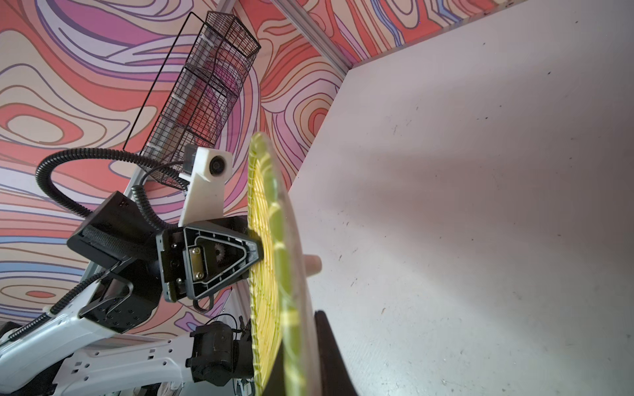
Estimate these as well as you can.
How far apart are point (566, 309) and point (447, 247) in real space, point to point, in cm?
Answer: about 10.9 centimeters
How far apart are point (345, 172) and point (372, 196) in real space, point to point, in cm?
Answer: about 11.1 centimeters
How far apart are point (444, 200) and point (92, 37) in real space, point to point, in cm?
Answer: about 75.3 centimeters
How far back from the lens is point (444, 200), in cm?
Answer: about 31.8 centimeters
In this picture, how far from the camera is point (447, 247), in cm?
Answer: about 29.0 centimeters
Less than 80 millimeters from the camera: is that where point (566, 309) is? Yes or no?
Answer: no
